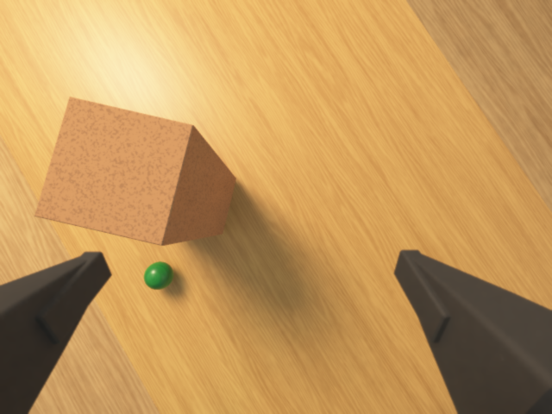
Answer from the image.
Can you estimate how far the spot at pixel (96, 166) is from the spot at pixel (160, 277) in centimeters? About 23.3 centimeters
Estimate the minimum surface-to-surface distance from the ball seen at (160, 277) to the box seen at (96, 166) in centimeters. About 6.2 centimeters
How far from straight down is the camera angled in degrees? About 4°
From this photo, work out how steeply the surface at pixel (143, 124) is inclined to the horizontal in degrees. About 0°
